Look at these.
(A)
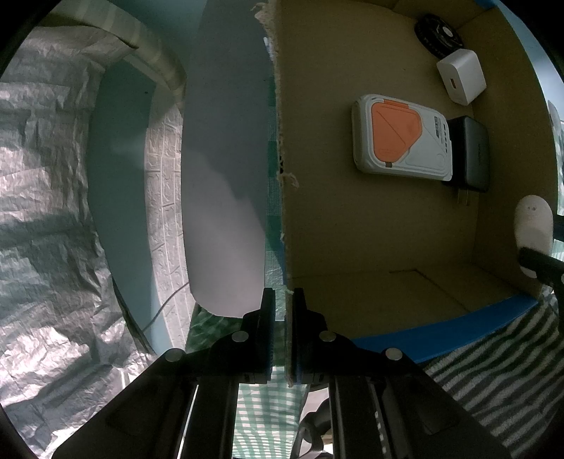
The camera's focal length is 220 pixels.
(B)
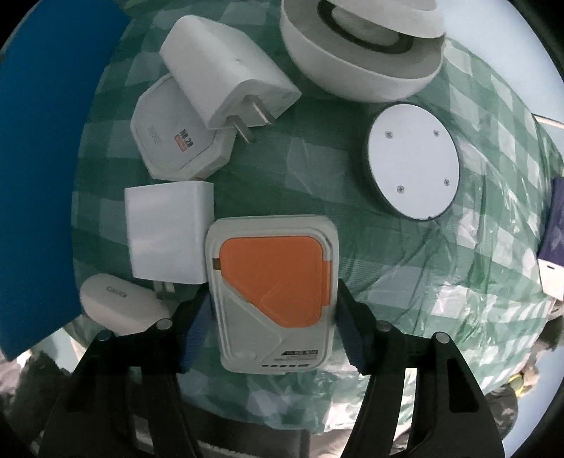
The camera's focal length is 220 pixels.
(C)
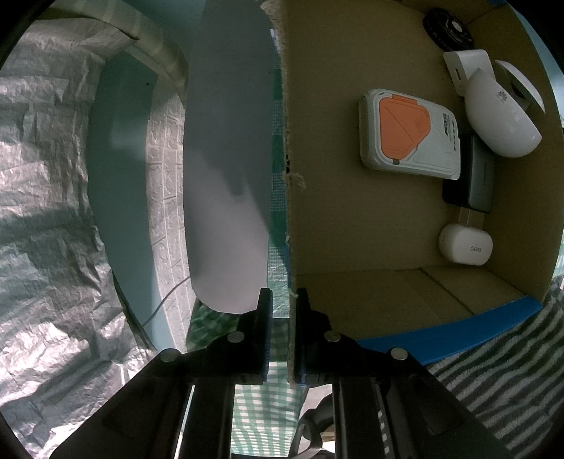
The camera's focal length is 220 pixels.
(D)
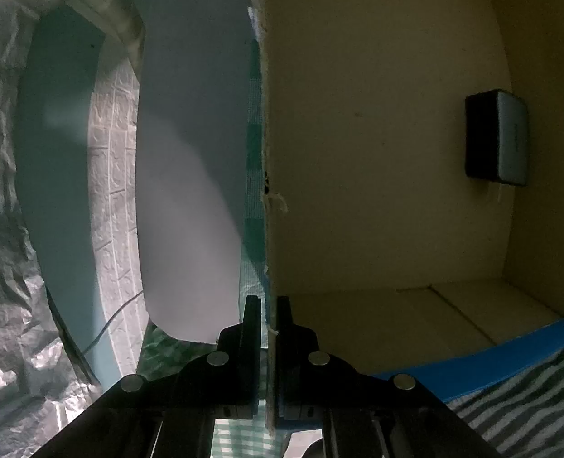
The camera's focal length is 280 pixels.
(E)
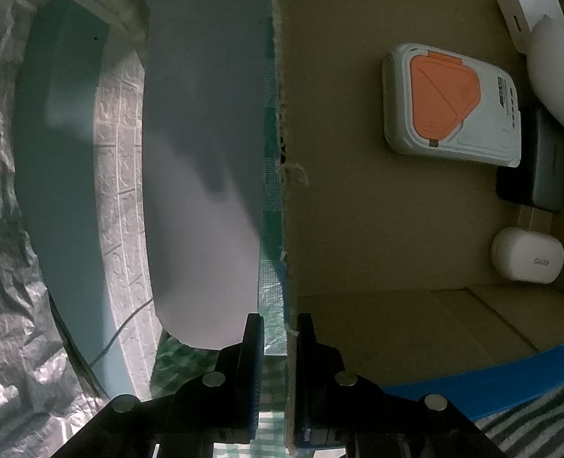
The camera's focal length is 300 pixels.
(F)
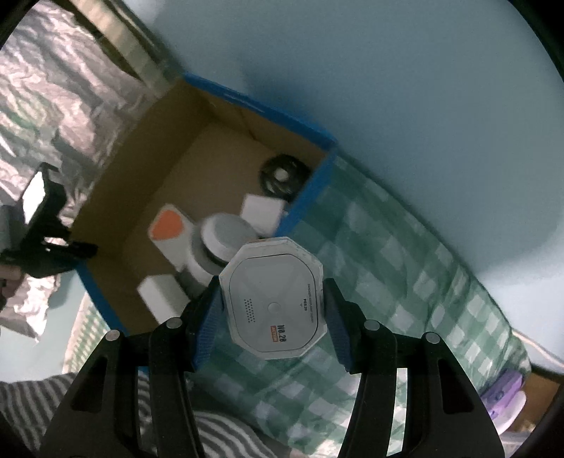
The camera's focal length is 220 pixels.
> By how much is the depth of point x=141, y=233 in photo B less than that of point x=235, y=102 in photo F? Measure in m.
0.119 m
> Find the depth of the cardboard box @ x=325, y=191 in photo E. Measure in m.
~0.157 m
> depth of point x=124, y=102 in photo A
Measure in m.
~0.287 m
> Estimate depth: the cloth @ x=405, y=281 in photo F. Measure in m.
~0.237 m
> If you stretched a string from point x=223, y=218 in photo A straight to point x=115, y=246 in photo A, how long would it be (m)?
~0.340 m
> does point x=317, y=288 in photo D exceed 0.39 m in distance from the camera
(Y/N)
N
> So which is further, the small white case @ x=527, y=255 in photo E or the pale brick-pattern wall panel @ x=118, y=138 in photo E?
the pale brick-pattern wall panel
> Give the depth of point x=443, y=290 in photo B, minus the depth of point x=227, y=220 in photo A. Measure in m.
-0.054 m
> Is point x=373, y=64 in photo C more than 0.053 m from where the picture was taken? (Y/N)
Y
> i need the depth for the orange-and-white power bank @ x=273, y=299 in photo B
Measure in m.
~0.095 m
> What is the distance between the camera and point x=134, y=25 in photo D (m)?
~0.233 m
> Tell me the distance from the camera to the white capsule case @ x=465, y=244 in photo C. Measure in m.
~0.143 m
